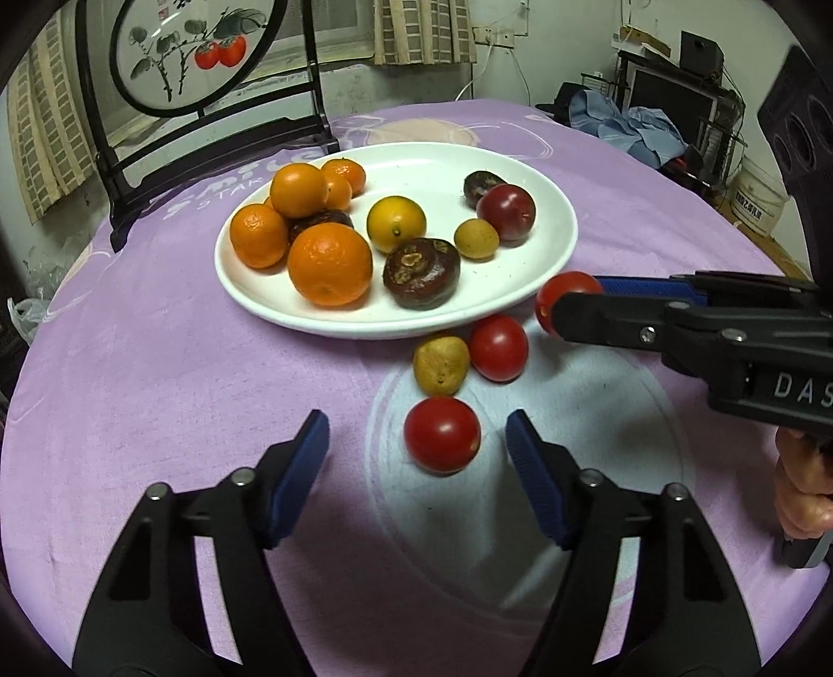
[request] Depth check: which is nearer the camera, the red plum or the yellow-brown fruit? Reply in plain English.
[reply] The yellow-brown fruit is closer to the camera.
[request] Before the grasp: does the red tomato fit within a 2.4 inches grip aperture?
[reply] Yep
[request] i need the depth for the red tomato
In inches, please. Reply in plain English.
[reply] 4.3 inches.
